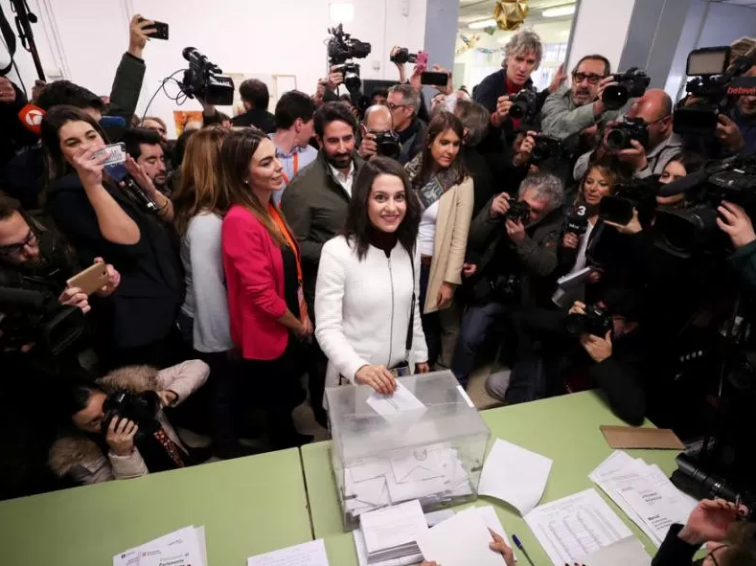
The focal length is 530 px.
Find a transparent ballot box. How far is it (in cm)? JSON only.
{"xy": [405, 445], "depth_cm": 130.5}
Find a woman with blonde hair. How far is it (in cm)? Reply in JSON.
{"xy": [207, 274], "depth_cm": 175.6}
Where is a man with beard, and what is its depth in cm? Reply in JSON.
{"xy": [322, 214], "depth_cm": 203.7}
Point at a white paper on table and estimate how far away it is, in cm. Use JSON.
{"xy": [575, 528], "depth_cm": 133.7}
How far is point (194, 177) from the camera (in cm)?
176.6
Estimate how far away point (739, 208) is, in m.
1.425
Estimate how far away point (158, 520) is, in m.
1.327
